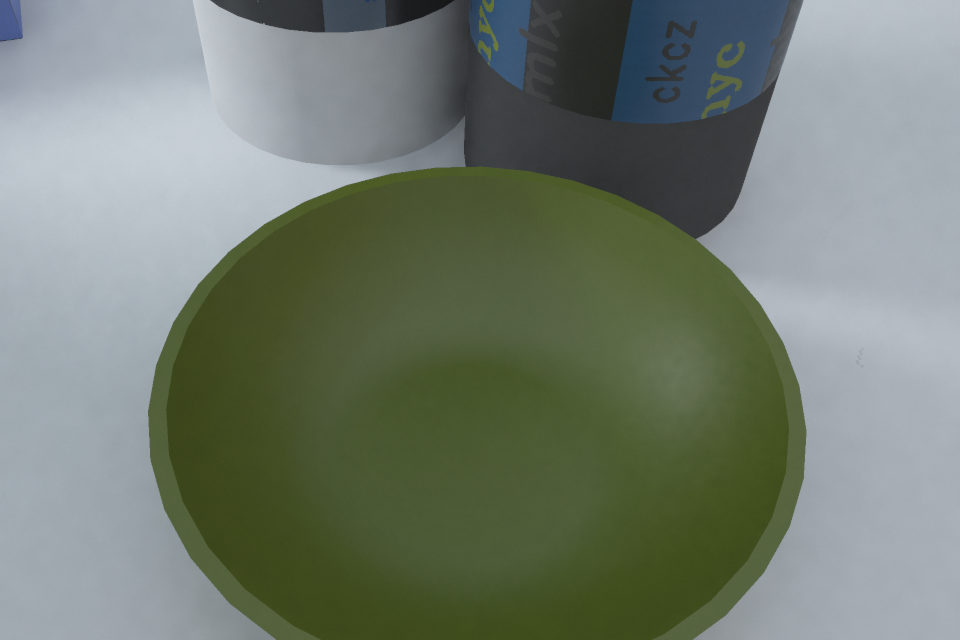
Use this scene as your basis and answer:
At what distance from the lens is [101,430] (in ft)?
0.65

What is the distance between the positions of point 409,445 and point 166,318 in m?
0.07

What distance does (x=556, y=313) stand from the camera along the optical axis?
21.3 centimetres

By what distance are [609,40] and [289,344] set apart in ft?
0.29

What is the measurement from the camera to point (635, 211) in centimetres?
20.4

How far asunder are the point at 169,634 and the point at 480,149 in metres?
0.13

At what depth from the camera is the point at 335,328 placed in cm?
20.6

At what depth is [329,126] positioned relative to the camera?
0.25 metres

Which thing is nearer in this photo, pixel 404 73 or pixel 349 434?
pixel 349 434

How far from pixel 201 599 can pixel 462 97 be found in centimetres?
15.1

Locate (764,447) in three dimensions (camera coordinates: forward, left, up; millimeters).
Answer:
(173, -51, -23)

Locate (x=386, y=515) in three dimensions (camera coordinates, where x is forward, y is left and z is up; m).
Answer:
(0.185, 0.018, -0.037)

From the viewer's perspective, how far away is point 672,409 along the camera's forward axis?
196 millimetres

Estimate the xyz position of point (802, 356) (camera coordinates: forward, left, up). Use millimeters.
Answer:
(221, -73, -8)

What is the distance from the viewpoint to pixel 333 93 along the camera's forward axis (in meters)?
0.24

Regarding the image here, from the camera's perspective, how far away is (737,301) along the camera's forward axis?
18.9 cm

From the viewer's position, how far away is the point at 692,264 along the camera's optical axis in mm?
198

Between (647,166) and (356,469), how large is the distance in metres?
0.09
